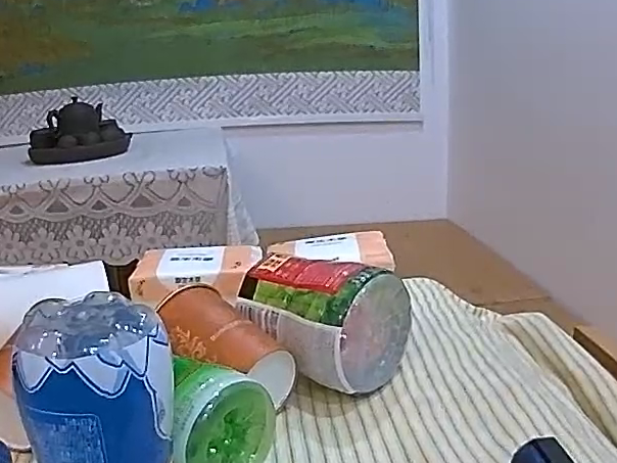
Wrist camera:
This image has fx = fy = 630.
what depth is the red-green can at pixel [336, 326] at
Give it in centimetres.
38.1 centimetres.
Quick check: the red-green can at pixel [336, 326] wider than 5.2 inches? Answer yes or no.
No.
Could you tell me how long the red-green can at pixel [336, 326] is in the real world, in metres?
0.119 metres.
